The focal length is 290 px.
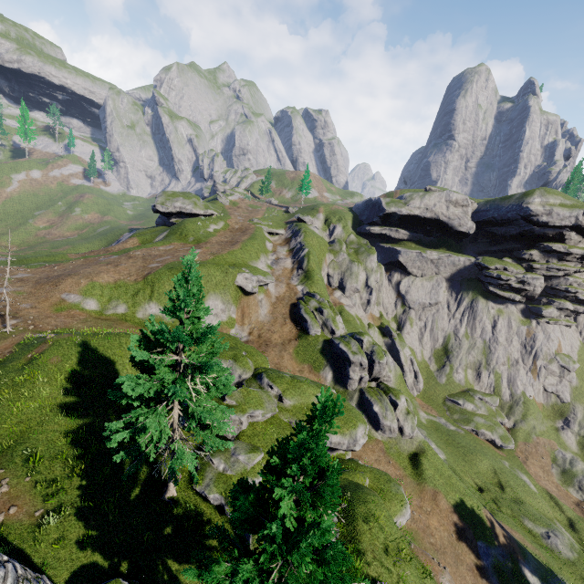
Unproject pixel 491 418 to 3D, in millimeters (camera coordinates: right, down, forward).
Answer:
(35890, 22750, 52562)

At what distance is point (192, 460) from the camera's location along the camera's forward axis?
45.5 ft

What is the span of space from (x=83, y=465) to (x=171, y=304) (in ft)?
32.6

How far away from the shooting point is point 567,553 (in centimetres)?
3228

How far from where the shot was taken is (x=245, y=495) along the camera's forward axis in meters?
7.34

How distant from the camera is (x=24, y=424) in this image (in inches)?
655

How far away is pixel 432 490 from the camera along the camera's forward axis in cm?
2784

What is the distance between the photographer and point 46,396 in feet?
60.1

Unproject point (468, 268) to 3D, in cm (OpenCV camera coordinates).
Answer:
(3836, -506, 6344)

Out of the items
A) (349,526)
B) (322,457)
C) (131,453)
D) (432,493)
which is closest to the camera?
(322,457)

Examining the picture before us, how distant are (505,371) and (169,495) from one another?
6591 cm

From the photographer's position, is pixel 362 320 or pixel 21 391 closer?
pixel 21 391

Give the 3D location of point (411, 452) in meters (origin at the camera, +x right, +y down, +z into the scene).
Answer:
(12.61, 16.83, 30.69)

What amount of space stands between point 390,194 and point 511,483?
207 ft

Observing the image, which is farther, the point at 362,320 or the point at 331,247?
the point at 331,247

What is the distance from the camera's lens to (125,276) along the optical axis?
37719 mm

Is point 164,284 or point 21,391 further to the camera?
point 164,284

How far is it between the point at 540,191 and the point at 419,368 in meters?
43.3

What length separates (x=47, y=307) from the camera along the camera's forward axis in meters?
31.2

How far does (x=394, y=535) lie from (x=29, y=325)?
33.8 metres

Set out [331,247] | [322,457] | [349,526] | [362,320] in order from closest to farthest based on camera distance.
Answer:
1. [322,457]
2. [349,526]
3. [362,320]
4. [331,247]

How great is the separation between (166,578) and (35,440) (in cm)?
1018

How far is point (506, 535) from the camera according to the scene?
90.0 ft
